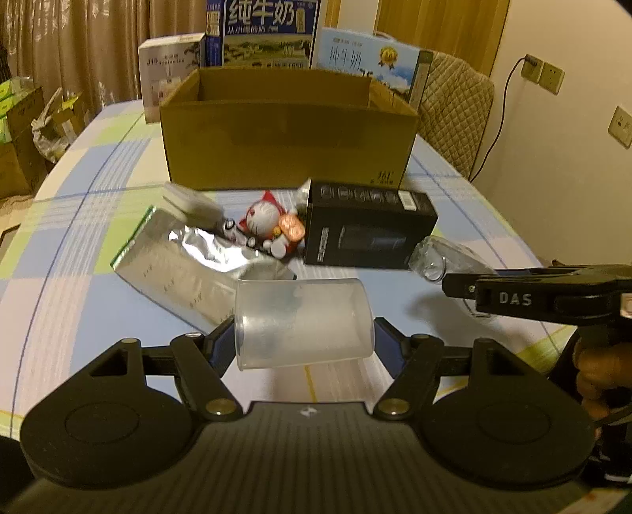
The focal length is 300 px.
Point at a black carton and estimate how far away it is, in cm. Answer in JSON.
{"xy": [356, 225], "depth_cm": 27.3}
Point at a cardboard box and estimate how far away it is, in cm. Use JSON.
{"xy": [236, 127], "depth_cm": 32.3}
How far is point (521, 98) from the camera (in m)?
0.698
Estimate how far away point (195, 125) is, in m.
0.313
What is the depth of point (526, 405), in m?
0.048
